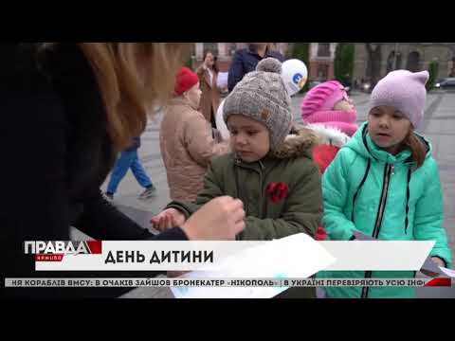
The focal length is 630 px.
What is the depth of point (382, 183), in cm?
217.0
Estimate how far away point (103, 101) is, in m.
1.70
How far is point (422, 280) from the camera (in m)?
2.15
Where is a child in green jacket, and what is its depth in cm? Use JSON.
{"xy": [262, 164], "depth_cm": 205.1}
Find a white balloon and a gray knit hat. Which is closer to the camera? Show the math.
White balloon: pixel (222, 123), depth ≈ 233.7 cm
Gray knit hat: pixel (263, 100), depth ≈ 200.0 cm
Depths: 200.0 < 233.7
Closer: gray knit hat
